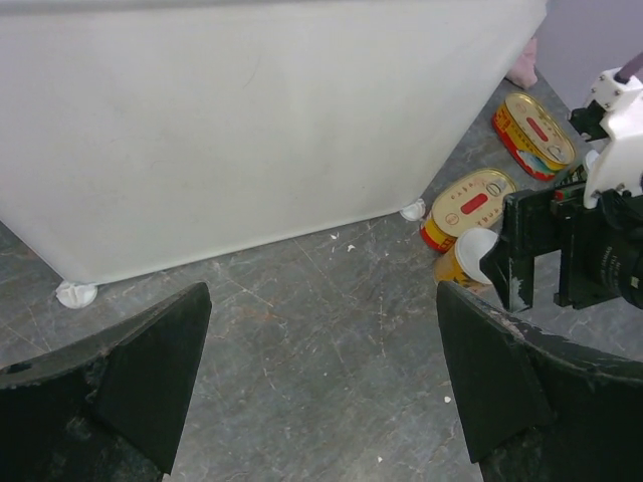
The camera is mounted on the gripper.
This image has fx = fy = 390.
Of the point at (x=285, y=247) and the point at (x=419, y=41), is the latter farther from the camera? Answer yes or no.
No.

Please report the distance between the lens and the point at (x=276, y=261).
0.462 m.

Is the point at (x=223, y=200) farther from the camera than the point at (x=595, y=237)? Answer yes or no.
Yes.

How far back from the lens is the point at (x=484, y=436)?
0.103 m.

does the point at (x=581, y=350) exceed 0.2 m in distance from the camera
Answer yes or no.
No.

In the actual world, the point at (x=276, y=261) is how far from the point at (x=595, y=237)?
0.313 m.

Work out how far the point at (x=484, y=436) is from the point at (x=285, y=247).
0.383 m.

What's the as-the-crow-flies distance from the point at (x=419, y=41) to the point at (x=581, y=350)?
0.243 m.

